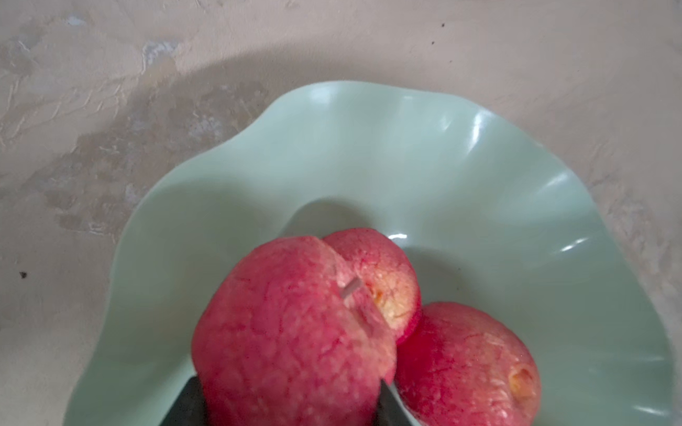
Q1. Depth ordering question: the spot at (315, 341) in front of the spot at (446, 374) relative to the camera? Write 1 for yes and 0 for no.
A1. 1

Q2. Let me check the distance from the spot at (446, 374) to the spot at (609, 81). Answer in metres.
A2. around 0.248 m

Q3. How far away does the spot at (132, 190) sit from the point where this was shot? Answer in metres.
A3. around 0.167 m

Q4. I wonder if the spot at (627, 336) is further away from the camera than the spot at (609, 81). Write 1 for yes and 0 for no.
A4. 0

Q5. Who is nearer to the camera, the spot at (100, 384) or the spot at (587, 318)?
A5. the spot at (100, 384)

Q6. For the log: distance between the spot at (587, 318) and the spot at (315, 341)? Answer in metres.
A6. around 0.154 m

